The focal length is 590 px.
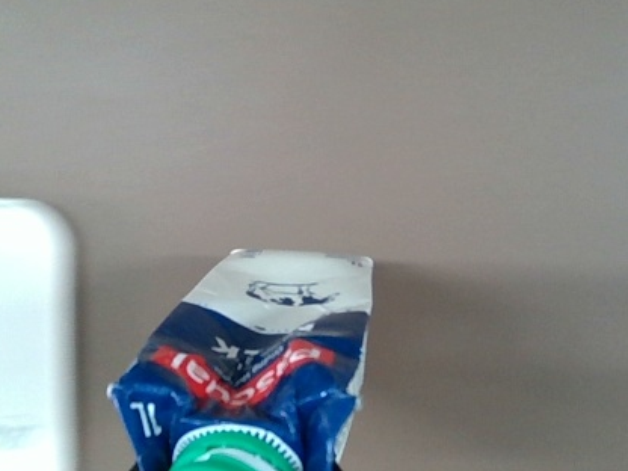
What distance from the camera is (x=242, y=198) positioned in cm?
38.2

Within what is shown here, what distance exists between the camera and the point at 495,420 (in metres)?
0.39

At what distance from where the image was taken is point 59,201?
38.6 centimetres

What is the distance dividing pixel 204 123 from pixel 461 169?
0.17 meters

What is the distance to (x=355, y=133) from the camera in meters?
0.38

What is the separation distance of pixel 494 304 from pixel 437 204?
0.07 metres

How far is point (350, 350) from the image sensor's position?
0.14 metres

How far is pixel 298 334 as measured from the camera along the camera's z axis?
15.2 centimetres

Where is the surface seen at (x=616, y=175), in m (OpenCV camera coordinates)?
(0.187, -0.037, 0.372)

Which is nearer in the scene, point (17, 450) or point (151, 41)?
point (151, 41)

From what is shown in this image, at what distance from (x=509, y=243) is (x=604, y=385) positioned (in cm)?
11.3

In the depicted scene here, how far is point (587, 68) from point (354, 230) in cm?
17.2

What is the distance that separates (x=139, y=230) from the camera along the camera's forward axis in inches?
15.23

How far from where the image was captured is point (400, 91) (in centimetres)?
37.2

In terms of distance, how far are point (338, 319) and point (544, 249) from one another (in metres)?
0.25

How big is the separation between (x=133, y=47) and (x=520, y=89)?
24.5 cm

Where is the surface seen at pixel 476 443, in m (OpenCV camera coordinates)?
(0.109, 0.140, 0.393)

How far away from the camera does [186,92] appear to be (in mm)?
377

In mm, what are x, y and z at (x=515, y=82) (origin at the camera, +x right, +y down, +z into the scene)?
(124, -94, 368)
